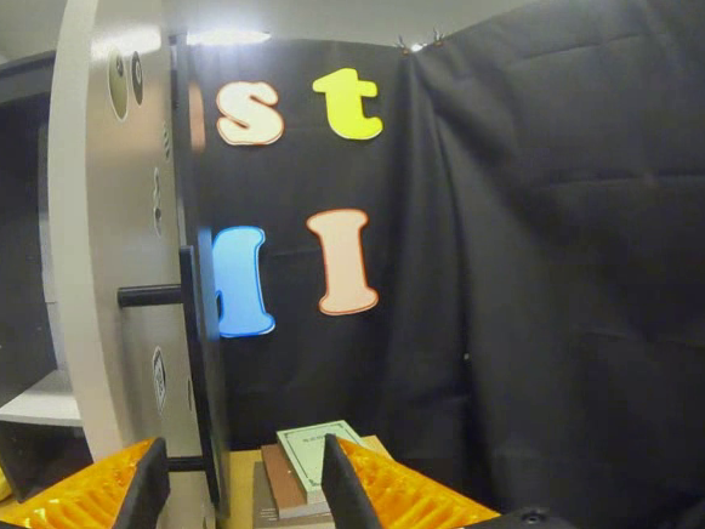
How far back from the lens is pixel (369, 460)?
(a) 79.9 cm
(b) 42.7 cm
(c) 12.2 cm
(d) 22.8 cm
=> (c)
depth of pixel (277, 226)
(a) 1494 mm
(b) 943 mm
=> (b)
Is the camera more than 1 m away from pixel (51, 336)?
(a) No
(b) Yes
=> (a)
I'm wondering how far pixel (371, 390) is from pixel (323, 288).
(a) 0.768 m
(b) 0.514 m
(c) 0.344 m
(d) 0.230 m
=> (c)
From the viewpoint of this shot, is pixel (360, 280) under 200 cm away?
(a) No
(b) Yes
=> (b)
